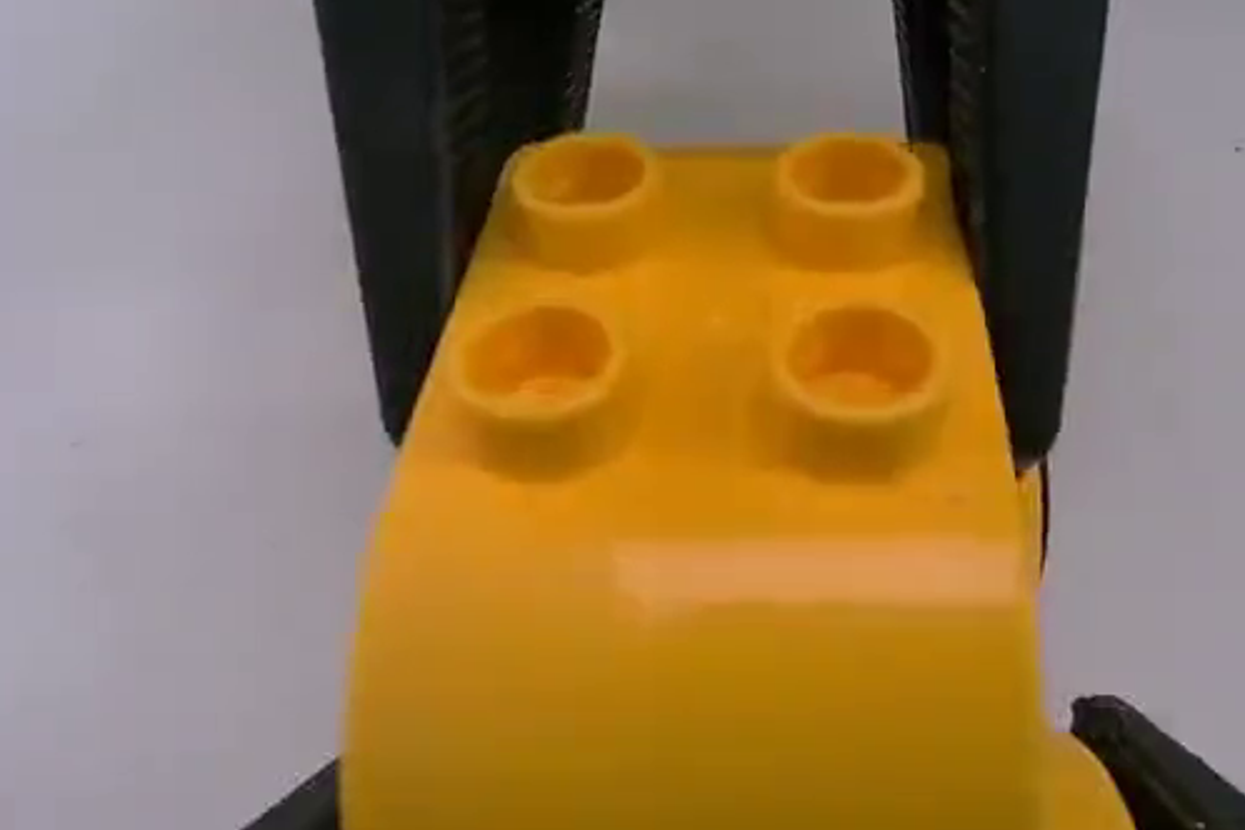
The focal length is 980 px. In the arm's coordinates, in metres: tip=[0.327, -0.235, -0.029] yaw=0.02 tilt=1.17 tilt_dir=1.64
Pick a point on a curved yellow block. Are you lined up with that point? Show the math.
Curved yellow block: pixel (811, 581)
Spot straight below the gripper: (761, 756)
Gap right in the image ≈ 0.007 m
Gap up in the image ≈ -0.011 m (as if seen from straight overhead; perspective puts the point's pixel above the landing spot)
Image right, in the arm's axes = (cos(yaw), sin(yaw)) = (cos(0.02), sin(0.02)) = (1.000, 0.020)
Image up, in the arm's axes = (-sin(yaw), cos(yaw)) = (-0.020, 1.000)
Move = gap right · image right + gap up · image up = 0.007 · (1.000, 0.020) + (-0.011) · (-0.020, 1.000) = (0.007, -0.011) m
New position = tip + move = (0.327, -0.235) + (0.007, -0.011) = (0.334, -0.246) m
Distance to move = √(0.007² + (-0.011)²) = 0.013 m
Lined up (within 0.02 m)? 0.013 < 0.02, so yes
